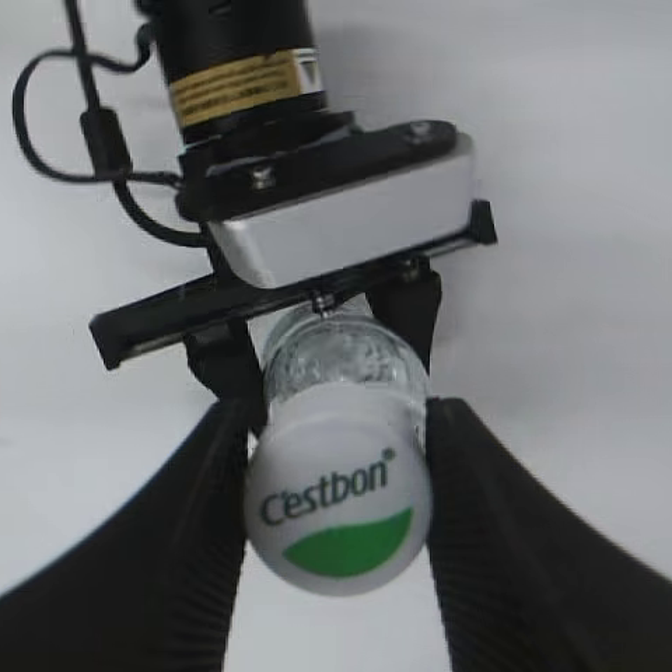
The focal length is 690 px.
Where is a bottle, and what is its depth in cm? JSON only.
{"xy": [343, 357], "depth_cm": 22.8}
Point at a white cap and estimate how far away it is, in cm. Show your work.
Pixel: (339, 511)
Endpoints: (338, 384), (338, 595)
Size in pixels = 595 - 384 = 211 px
Physical size ≈ 3.2 cm
Depth = focal length * physical size / size in pixels = 690 * 3.2 / 211 = 10.5 cm
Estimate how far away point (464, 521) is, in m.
0.09
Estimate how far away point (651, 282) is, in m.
0.35
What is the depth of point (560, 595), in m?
0.07
